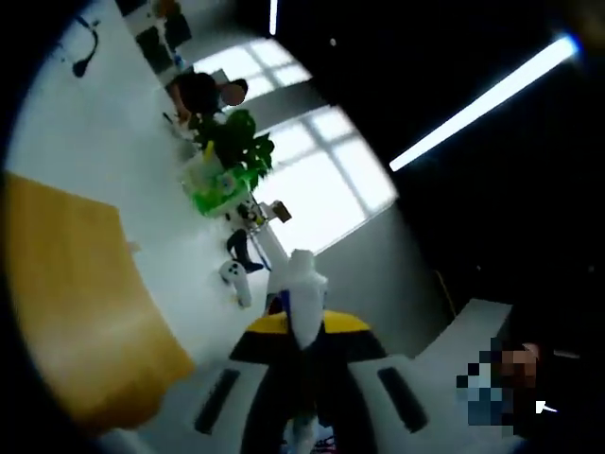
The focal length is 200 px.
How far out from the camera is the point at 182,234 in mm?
353

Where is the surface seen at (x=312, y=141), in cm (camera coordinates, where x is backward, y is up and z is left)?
(-259.3, 117.3, -6.1)

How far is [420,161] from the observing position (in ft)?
7.549

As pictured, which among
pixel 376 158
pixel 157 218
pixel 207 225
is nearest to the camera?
pixel 157 218

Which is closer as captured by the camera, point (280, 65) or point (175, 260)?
point (175, 260)

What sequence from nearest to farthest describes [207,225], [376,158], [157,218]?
[157,218] < [207,225] < [376,158]

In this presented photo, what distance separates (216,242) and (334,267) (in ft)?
6.662

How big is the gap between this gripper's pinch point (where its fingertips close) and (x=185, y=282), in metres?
0.248

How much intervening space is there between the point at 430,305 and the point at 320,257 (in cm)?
204.8

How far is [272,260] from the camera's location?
93.62 inches

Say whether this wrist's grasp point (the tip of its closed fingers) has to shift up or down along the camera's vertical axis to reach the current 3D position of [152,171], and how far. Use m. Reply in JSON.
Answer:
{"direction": "up", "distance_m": 0.165}

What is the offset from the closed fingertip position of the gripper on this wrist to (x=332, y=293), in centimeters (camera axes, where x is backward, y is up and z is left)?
(-227.6, -81.8, -31.0)

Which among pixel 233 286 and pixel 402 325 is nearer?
pixel 233 286

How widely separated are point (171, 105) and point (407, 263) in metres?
3.102

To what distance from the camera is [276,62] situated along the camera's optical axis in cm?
262.6

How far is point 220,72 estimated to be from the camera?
2.124m

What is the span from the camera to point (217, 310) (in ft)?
1.049

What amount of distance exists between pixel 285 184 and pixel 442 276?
9.366 feet

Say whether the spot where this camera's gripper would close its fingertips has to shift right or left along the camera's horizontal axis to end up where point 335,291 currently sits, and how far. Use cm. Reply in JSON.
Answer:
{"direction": "right", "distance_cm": 34.7}

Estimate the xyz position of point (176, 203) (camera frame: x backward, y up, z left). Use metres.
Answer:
(-0.386, 0.050, 0.307)

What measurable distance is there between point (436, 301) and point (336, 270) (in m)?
1.897

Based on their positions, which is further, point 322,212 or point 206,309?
point 322,212

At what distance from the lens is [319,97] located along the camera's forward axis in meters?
2.655

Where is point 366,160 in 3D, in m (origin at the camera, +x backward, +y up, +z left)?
(-2.680, 0.944, -0.846)

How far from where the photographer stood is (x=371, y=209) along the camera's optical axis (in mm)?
2610

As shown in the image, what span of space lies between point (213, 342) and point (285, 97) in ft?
10.413

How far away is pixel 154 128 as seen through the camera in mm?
392
